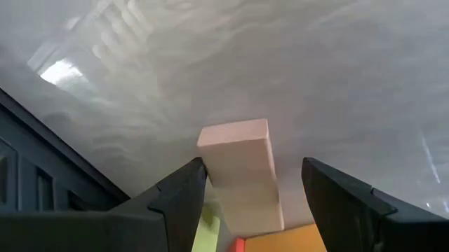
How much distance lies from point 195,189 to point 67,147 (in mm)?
86

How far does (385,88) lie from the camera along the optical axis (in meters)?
0.09

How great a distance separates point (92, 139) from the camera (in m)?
0.12

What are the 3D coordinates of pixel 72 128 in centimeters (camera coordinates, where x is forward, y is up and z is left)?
(12.0, 0.0, 8.2)

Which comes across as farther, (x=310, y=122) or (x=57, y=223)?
(x=310, y=122)

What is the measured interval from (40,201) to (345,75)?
148 millimetres

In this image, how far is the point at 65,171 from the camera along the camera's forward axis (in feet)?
0.40

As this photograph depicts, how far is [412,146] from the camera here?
0.341ft

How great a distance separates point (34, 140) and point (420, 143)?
18.7 centimetres

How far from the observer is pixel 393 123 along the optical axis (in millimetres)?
99

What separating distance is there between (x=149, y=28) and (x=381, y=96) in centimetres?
9.7

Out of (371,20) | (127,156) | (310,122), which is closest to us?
(371,20)

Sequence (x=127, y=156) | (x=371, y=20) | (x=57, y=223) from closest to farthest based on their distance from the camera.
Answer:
(x=57, y=223) < (x=371, y=20) < (x=127, y=156)

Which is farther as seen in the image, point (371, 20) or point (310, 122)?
point (310, 122)

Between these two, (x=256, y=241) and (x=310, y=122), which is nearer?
(x=310, y=122)

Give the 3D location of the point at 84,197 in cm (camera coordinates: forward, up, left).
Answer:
(12.4, -3.8, 7.8)

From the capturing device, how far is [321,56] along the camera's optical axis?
3.41 inches

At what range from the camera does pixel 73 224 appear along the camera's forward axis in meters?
0.04

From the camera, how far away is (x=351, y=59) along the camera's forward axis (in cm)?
8.6

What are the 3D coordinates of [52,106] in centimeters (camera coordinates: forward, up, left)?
(11.3, 1.1, 8.8)

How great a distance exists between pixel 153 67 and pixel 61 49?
0.133ft

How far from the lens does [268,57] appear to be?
0.291 ft

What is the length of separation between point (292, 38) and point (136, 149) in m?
0.10
